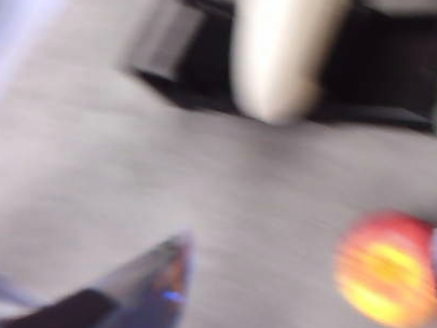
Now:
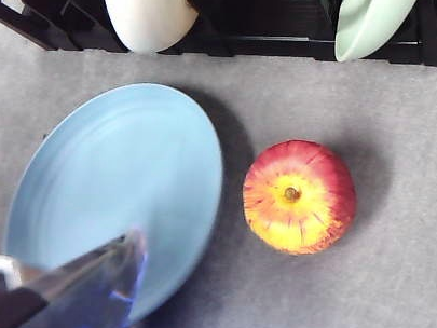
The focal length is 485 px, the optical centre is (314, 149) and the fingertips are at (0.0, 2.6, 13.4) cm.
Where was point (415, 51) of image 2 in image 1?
out of view
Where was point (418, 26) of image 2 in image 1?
out of view
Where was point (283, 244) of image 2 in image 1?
[376, 314]
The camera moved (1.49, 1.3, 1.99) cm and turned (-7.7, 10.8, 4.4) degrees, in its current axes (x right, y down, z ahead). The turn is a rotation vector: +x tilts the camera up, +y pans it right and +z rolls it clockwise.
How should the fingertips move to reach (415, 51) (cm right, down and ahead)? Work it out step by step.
Same point in image 1: out of view, so can't triangulate
Estimated depth: about 33.9 cm
Right of the camera = (x - centre x) * depth / focal length = (415 - 314) * 33.9 / 485 = 7.1 cm
Down from the camera = (y - centre y) * depth / focal length = (51 - 149) * 33.9 / 485 = -6.8 cm
Offset = (right, down, depth) - fingertips = (7.1, -6.8, 33.9) - (0.0, 2.6, 13.4) = (7.1, -9.4, 20.5) cm
Between the fingers? no
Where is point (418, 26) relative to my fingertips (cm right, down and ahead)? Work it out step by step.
Same point in image 1: out of view, so can't triangulate
Estimated depth: about 31.2 cm
Right of the camera = (x - centre x) * depth / focal length = (418 - 314) * 31.2 / 485 = 6.7 cm
Down from the camera = (y - centre y) * depth / focal length = (26 - 149) * 31.2 / 485 = -7.9 cm
Offset = (right, down, depth) - fingertips = (6.7, -7.9, 31.2) - (0.0, 2.6, 13.4) = (6.7, -10.5, 17.8) cm
Between the fingers? no
